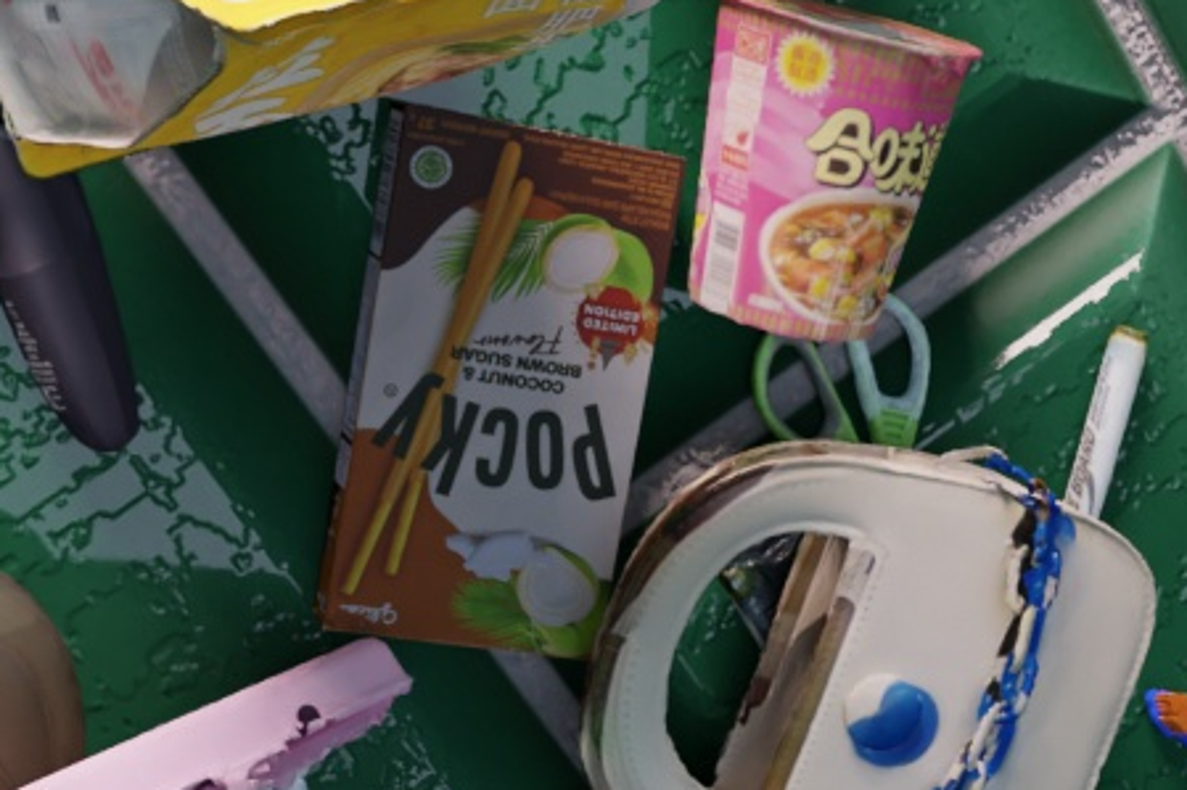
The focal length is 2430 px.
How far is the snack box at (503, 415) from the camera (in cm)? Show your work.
Opposite edges: (538, 128), (464, 645)
Actual size ≈ 18.9 cm
Apparent size = √((538 - 464)² + (645 - 128)²) = 522 px
Depth = focal length · actual size / apparent size = 2430 · 18.9 / 522 = 88.0 cm
